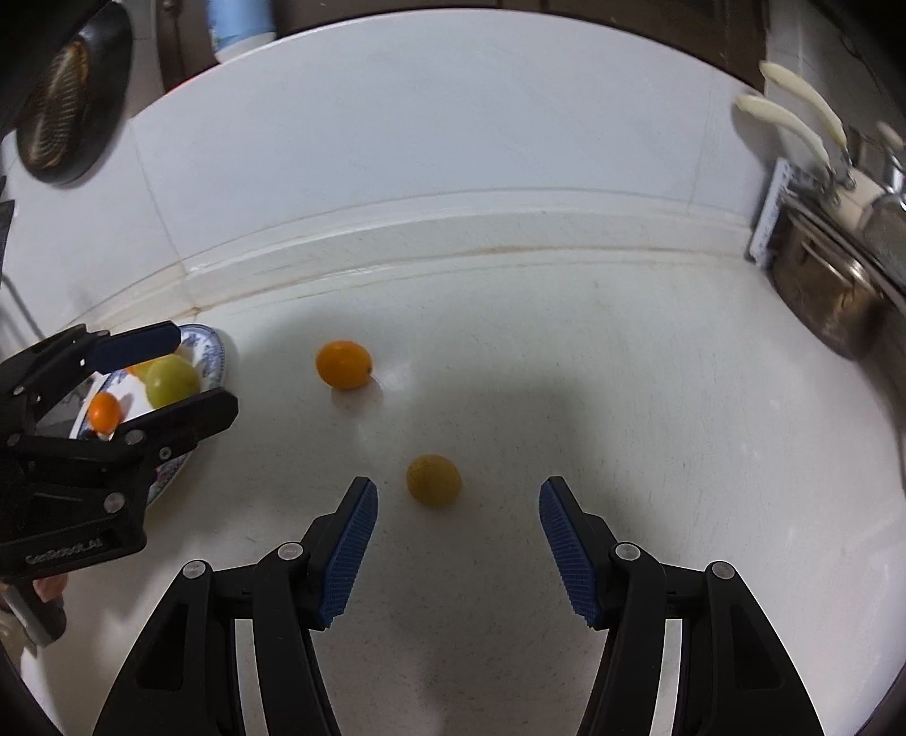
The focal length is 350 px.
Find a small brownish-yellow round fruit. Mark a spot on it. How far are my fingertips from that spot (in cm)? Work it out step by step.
Where the fingertips would meet: pixel (460, 484), depth ≈ 12.9 cm
Small brownish-yellow round fruit: pixel (432, 479), depth ≈ 15.5 cm
Forward = object depth - fingertip depth = 15.5 - 12.9 = 2.6 cm
Right of the fingertips ≈ -1.3 cm
Down from the fingertips ≈ 0.5 cm
Total distance = sqrt(forward^2 + right^2 + down^2) = sqrt(2.6^2 + (-1.3)^2 + 0.5^2) = 2.9 cm
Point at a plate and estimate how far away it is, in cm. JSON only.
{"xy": [203, 346], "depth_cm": 24.5}
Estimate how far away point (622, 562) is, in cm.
6.9
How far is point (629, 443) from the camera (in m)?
0.18
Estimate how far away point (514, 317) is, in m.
0.26
